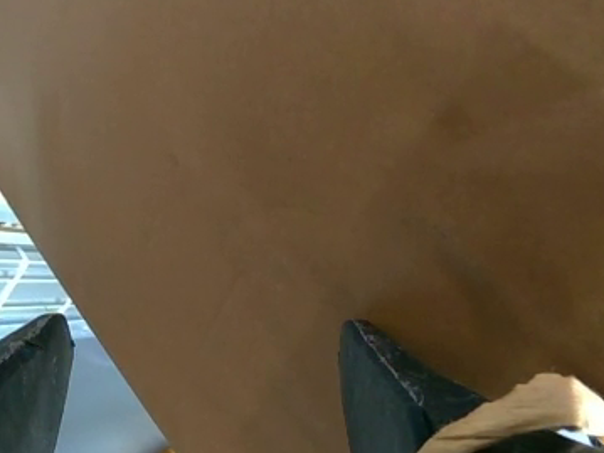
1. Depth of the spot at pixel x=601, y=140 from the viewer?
I'd estimate 3.8 in.
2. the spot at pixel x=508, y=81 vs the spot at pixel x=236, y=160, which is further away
The spot at pixel x=236, y=160 is more distant.
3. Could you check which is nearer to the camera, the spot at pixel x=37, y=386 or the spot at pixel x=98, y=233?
the spot at pixel x=37, y=386
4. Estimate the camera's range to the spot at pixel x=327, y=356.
Estimated at 6.0 in.
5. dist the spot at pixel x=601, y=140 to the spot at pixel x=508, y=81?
Estimated: 0.6 in.
